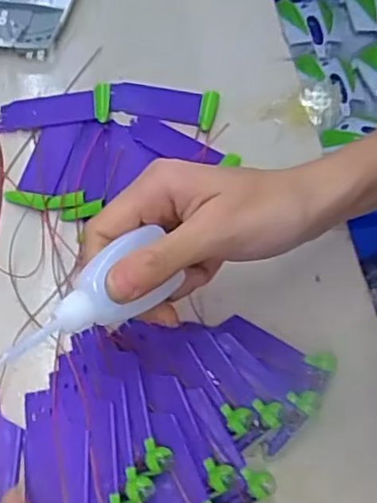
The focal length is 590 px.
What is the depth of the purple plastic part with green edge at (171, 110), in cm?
42.4
